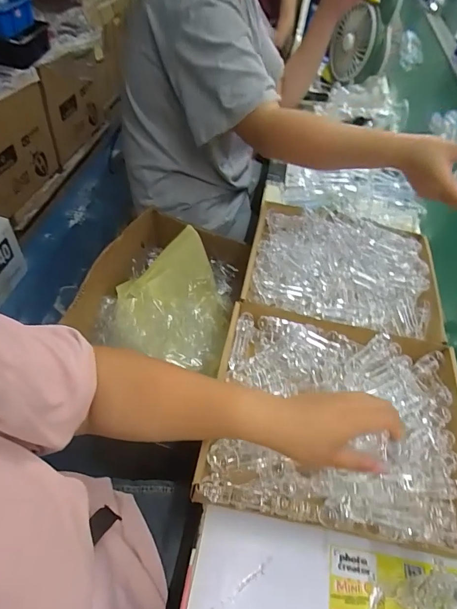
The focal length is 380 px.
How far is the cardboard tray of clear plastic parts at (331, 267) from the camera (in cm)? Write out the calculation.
Edge pixels: (247, 268), (441, 310)
True size ≈ 32.7 cm
Size in pixels = √((441 − 247)² + (310 − 268)²) = 198 px
Depth = focal length × true size / size in pixels = 380 × 32.7 / 198 = 62.8 cm
